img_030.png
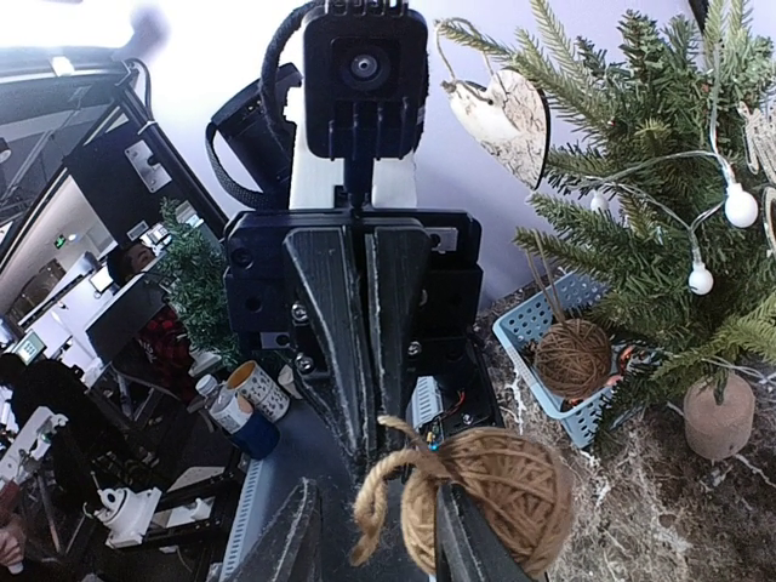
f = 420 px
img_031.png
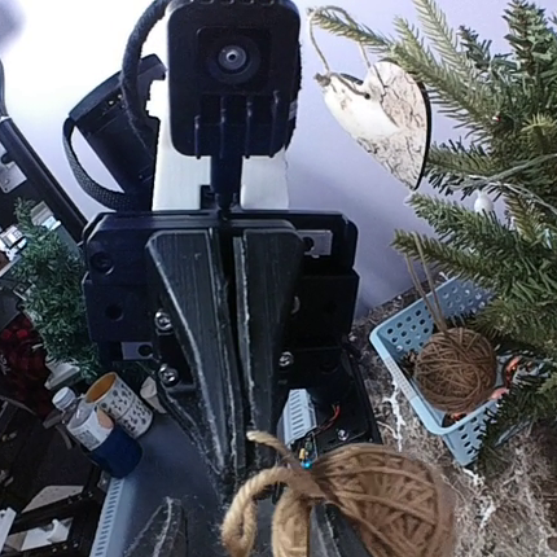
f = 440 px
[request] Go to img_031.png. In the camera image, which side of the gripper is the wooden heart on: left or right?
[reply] Right.
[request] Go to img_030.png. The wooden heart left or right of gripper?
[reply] Right.
